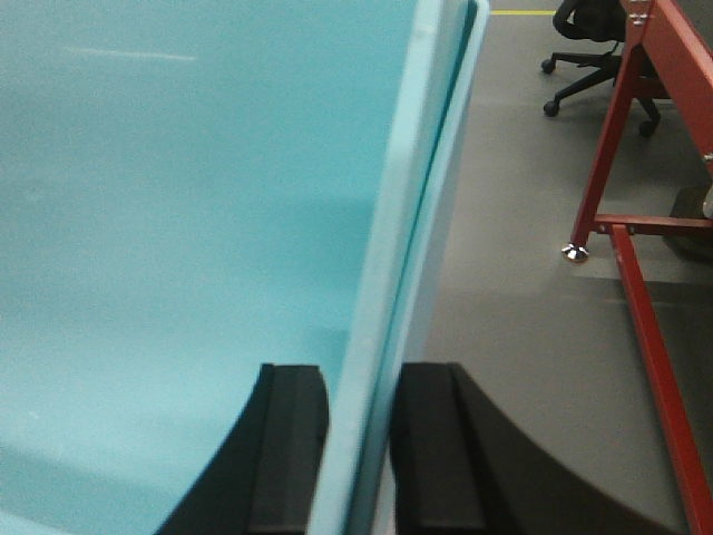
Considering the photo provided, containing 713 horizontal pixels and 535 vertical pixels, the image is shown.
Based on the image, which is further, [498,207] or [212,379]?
[498,207]

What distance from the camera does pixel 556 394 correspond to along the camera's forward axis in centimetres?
135.5

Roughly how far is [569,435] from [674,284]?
0.616 m

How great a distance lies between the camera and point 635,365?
4.584ft

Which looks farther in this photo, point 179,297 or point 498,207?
point 498,207

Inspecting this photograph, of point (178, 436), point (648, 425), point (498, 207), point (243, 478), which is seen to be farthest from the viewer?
point (498, 207)

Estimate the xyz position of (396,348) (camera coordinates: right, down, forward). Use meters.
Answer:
(0.008, 0.019, 0.107)

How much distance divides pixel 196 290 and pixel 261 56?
0.102 m

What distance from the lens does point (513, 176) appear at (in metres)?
2.041

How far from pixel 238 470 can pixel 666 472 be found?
138.6cm

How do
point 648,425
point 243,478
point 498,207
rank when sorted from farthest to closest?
point 498,207, point 648,425, point 243,478

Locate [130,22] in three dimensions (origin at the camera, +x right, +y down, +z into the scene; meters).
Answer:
(-0.087, -0.088, 0.216)

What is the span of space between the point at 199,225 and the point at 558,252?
1.646 m

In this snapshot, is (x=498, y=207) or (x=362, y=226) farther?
(x=498, y=207)

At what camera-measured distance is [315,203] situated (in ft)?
0.807

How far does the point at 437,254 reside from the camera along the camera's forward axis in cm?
14.3

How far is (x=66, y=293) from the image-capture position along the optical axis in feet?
0.722

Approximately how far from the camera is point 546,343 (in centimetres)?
146.4

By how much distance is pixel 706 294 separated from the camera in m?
1.585

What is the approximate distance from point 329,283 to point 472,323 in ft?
4.352

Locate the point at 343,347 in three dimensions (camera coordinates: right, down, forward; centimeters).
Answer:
(-0.5, 4.4, 24.9)

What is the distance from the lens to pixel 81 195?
22.3 centimetres

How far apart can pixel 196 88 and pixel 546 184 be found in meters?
1.928
